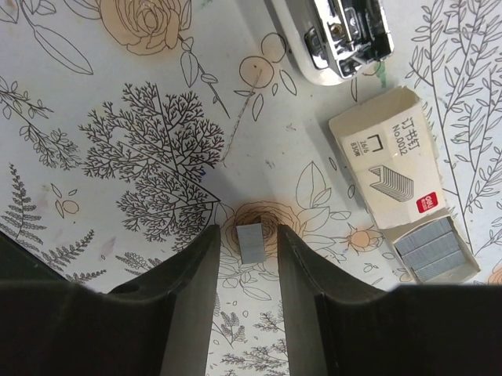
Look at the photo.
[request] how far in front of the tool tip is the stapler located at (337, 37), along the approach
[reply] Around 0.2in forward.
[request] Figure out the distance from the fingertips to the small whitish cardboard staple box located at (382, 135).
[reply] Something like 2.9in.
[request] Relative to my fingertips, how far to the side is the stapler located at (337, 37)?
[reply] 1.0in to the right, roughly.
